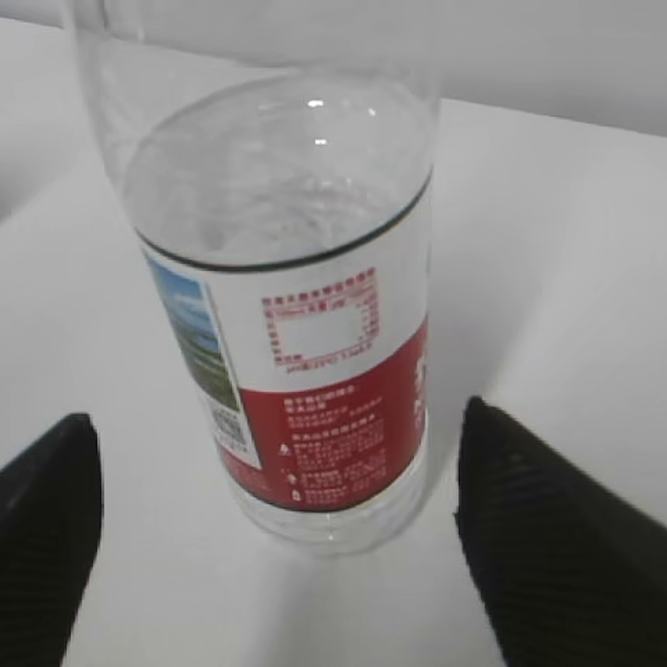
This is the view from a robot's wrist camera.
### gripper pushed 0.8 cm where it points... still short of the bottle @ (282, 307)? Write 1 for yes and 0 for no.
1

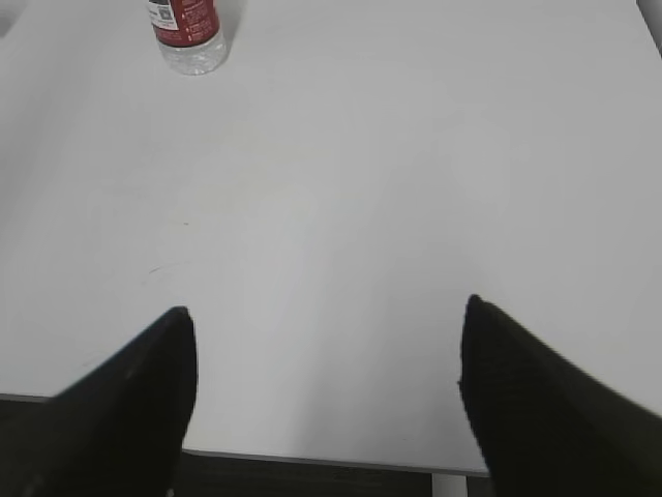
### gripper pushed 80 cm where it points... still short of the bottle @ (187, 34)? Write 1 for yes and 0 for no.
0

